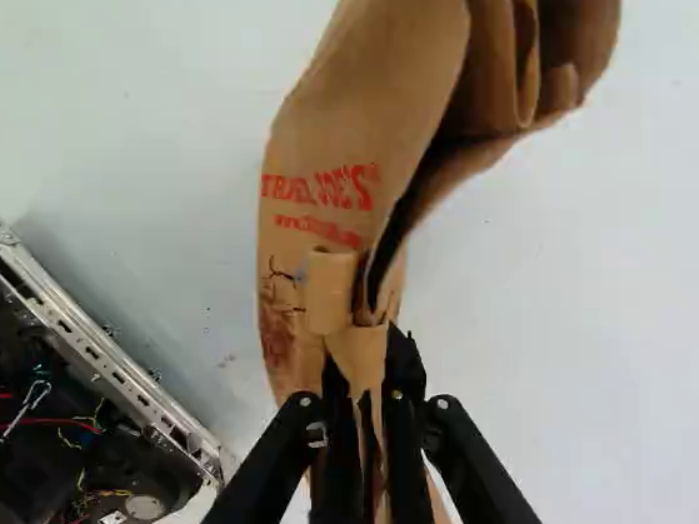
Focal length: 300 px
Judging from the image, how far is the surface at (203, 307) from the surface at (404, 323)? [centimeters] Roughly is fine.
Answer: 37
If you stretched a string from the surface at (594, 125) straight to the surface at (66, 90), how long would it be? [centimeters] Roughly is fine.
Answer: 85
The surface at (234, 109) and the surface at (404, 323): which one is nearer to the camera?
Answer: surface at (234, 109)
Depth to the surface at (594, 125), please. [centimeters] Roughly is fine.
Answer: 51
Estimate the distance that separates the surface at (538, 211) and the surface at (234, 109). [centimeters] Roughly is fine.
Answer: 55
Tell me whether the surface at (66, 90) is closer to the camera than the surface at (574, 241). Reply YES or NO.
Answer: YES
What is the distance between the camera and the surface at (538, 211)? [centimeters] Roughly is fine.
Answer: 55
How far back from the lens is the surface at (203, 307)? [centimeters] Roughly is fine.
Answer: 55
